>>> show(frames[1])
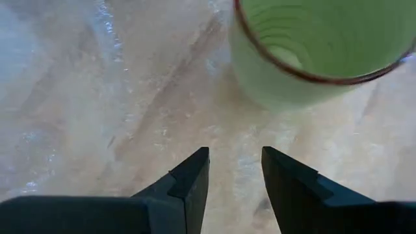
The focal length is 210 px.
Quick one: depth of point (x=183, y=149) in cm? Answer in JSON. {"value_cm": 18.1}
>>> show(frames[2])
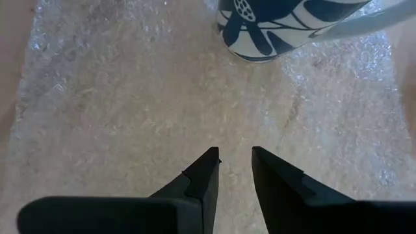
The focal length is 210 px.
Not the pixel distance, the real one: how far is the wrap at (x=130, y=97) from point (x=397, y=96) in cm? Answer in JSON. {"value_cm": 25.3}
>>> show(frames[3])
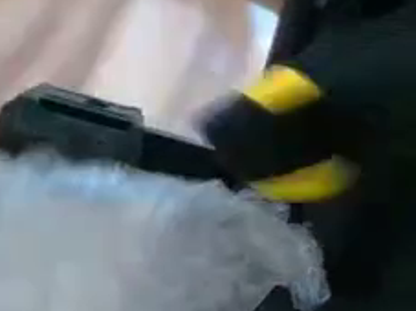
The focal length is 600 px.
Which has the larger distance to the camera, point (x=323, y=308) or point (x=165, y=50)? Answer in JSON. {"value": "point (x=165, y=50)"}
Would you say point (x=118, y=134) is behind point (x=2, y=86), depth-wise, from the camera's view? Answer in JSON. {"value": false}
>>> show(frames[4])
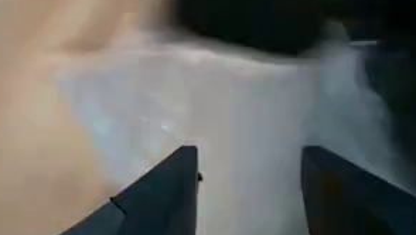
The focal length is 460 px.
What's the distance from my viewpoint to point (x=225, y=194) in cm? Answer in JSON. {"value_cm": 23.5}
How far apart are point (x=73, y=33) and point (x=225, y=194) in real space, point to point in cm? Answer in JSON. {"value_cm": 16.7}
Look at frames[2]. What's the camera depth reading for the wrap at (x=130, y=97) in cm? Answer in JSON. {"value_cm": 14.5}
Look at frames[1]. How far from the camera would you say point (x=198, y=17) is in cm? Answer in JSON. {"value_cm": 20.3}
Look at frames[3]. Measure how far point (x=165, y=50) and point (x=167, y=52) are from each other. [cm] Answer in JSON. {"value_cm": 0.2}
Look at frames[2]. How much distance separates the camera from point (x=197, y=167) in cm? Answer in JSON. {"value_cm": 7.9}
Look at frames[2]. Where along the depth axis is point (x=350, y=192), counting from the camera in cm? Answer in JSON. {"value_cm": 17.5}
